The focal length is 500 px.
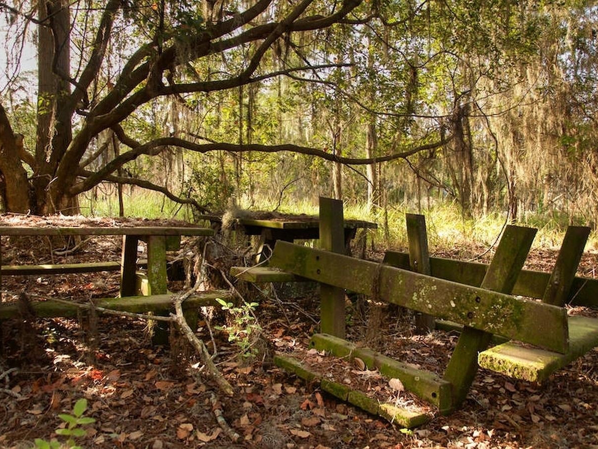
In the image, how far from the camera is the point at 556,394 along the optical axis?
12.8ft

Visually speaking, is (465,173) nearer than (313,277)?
No

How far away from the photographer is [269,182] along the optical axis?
2347cm

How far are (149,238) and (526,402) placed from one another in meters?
3.57

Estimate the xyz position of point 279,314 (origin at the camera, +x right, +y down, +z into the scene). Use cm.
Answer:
(-22, 105, 586)

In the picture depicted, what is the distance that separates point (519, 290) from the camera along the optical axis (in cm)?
441

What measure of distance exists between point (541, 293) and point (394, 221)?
819cm

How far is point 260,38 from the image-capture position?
8.29 metres

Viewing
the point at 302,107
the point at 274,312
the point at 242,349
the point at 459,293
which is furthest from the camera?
the point at 302,107

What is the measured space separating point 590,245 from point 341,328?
8.40 m

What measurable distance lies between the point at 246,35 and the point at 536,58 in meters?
7.84

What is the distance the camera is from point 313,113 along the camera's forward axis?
32.2 ft

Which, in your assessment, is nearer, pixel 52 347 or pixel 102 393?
pixel 102 393

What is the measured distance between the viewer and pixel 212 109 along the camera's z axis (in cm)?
1147

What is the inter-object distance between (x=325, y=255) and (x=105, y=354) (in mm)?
2189

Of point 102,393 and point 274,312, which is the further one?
point 274,312

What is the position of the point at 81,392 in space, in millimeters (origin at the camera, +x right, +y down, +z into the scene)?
(-1584, 1226, 3683)

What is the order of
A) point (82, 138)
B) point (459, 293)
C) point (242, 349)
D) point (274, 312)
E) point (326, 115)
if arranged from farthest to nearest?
1. point (326, 115)
2. point (82, 138)
3. point (274, 312)
4. point (242, 349)
5. point (459, 293)

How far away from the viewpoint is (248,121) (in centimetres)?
864

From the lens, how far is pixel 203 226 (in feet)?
19.9

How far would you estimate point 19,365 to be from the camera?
4.05 m

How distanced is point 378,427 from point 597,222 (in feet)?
37.9

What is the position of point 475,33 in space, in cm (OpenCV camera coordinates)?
(307, -332, 862)
